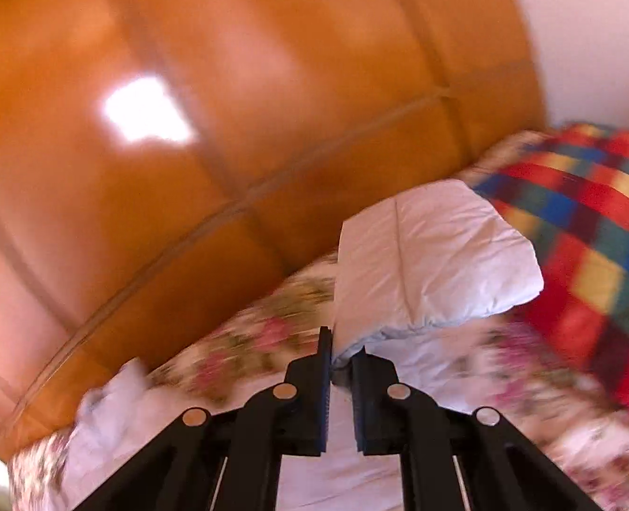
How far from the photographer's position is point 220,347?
385 millimetres

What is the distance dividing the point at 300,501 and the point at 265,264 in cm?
34.7

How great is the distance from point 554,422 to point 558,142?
362mm

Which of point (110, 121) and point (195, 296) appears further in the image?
point (195, 296)

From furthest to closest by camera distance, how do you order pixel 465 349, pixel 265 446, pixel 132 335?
1. pixel 132 335
2. pixel 465 349
3. pixel 265 446

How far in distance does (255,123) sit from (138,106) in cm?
16.5

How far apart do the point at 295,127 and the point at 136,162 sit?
22.5 centimetres

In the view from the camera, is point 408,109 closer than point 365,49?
No

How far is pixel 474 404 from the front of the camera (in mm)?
185

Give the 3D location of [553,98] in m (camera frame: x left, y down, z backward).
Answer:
(-0.655, -0.452, -0.511)

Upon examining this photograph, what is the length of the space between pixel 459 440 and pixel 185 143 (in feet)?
1.31

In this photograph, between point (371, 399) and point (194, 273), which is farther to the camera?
point (194, 273)

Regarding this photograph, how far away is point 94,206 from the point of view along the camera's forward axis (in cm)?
31.8

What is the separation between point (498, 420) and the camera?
2.19 inches

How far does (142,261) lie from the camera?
1.249 feet

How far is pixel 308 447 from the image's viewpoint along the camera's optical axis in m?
0.06

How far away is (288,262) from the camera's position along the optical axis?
474mm

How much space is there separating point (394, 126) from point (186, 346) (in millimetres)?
519

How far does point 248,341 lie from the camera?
37.0 centimetres

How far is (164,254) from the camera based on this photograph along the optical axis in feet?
1.28

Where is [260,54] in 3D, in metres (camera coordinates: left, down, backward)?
(0.077, -0.267, -0.313)

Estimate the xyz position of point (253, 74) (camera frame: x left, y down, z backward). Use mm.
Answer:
(84, -239, -326)

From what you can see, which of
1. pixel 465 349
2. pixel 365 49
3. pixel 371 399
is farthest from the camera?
pixel 365 49
